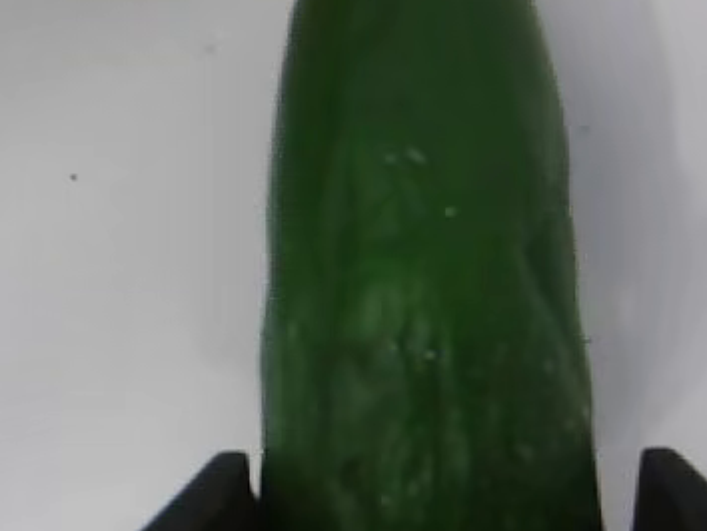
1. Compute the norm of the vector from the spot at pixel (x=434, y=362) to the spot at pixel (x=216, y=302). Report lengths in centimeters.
5.8
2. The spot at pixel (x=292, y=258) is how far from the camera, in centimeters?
10.6
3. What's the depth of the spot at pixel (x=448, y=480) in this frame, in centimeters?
9.4
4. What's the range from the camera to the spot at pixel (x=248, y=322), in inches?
5.8
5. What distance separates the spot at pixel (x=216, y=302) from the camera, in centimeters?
14.7
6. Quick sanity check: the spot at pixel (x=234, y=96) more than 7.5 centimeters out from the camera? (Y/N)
Y.
